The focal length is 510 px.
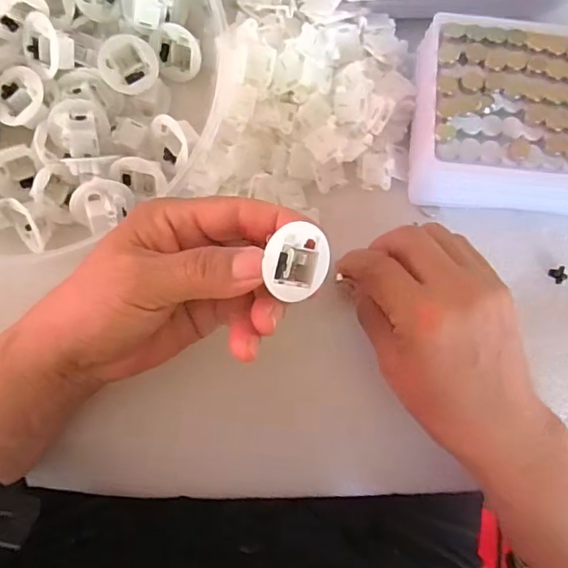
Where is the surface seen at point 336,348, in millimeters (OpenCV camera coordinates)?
(30, 38, 295)

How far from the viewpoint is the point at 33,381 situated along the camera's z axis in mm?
230

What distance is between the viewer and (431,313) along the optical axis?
9.04 inches

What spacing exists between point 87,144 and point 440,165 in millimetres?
197

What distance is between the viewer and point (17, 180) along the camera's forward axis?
0.964 ft

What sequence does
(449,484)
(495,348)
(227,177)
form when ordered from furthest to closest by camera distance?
(227,177) → (449,484) → (495,348)

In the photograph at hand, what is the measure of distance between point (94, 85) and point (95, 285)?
0.453ft

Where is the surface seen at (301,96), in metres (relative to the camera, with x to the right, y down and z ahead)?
(0.010, -0.110, 0.305)

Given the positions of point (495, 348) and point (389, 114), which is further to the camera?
point (389, 114)

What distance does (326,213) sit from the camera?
31.1 centimetres

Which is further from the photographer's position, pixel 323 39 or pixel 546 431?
pixel 323 39

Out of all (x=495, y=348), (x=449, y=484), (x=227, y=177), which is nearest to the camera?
(x=495, y=348)

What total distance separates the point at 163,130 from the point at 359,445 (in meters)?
0.21

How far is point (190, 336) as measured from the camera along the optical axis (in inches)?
10.23

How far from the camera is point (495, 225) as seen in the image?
12.59 inches

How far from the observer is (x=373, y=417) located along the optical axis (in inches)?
11.32

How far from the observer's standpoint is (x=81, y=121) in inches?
11.12

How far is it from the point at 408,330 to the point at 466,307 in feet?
0.09

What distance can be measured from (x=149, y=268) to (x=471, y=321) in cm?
14.3

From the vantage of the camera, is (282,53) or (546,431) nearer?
(546,431)

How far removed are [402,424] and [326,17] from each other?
239 mm

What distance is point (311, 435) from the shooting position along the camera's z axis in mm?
291

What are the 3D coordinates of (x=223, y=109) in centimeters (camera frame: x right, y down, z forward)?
(-3.5, -9.9, 29.3)
